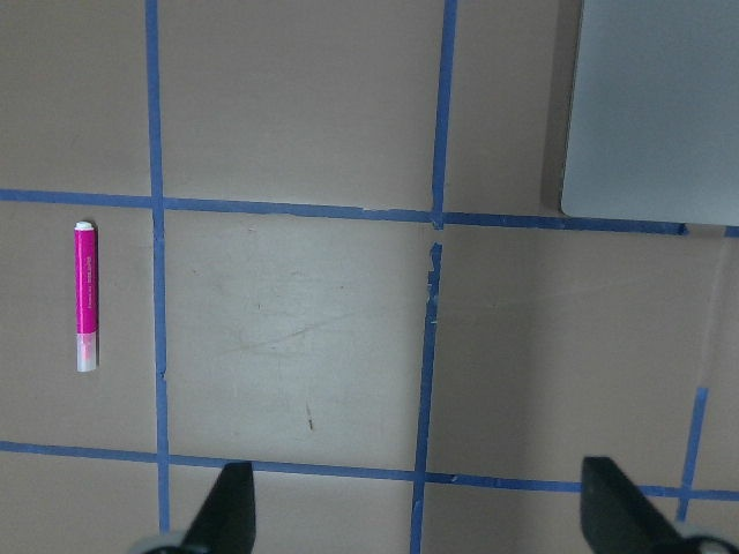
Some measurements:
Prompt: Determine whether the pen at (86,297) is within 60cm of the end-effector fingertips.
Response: Yes.

